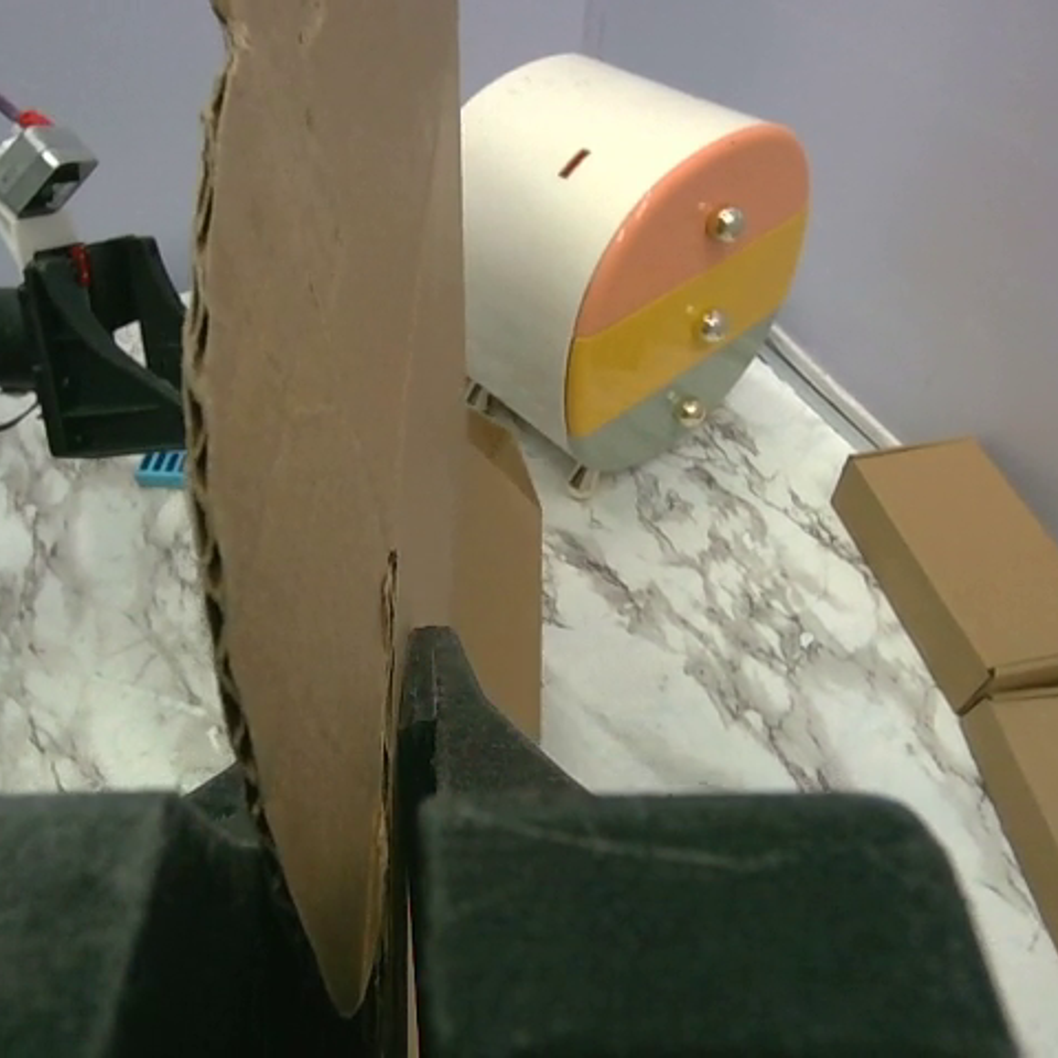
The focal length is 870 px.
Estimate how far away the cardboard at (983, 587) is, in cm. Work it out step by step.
True span ≈ 18.2 cm
Opposite edges: (893, 451), (1048, 683)
Apparent span = sqrt((1048 - 893)^2 + (683 - 451)^2) = 279 px
Distance from the camera = focal length * true span / apparent span = 870 * 18.2 / 279 = 56.8 cm
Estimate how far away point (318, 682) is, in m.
0.075
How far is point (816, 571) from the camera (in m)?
0.609
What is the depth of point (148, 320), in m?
0.521
